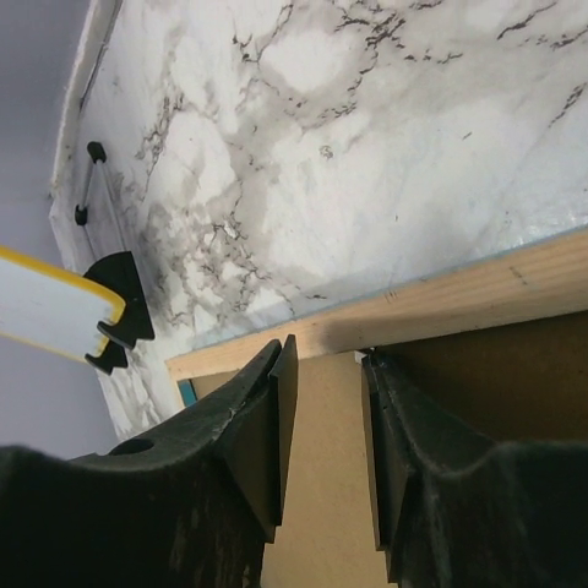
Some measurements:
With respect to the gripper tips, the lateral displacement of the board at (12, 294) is 24.0 centimetres to the left.
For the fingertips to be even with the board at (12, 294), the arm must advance 14.8 centimetres.
